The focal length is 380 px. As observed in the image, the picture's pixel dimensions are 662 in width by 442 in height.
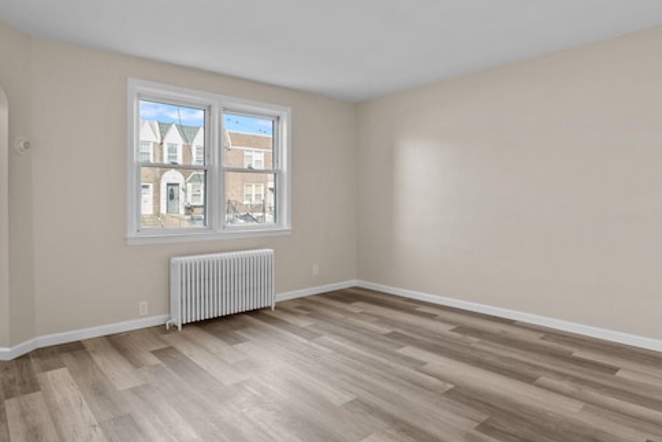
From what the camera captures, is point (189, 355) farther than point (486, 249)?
No

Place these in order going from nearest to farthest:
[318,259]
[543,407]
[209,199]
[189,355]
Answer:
[543,407], [189,355], [209,199], [318,259]

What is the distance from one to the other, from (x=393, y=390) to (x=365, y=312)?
1746 mm

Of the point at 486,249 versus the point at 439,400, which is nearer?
the point at 439,400

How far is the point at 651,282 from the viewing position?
10.9ft

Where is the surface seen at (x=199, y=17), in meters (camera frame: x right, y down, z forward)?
(-1.01, -1.55, 2.75)

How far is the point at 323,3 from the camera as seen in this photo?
8.60ft

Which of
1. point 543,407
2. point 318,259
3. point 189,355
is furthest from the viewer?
point 318,259

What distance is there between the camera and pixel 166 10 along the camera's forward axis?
2628 mm

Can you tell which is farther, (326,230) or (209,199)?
(326,230)

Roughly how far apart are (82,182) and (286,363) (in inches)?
94.3

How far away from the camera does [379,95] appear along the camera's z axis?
5.12 meters

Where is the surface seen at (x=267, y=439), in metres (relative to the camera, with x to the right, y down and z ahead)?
(-0.34, 1.14, 2.03)

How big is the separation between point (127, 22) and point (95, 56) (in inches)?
30.1

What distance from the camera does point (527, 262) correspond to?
13.1 ft

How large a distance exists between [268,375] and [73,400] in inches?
48.5

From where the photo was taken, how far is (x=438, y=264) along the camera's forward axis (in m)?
4.73

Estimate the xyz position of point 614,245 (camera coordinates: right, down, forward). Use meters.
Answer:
(2.46, 0.20, 3.48)

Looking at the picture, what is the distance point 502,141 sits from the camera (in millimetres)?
4101

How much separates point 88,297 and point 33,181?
1113 millimetres

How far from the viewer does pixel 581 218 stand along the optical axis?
11.9 ft

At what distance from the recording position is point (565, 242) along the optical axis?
147 inches

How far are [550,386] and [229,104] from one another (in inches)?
154
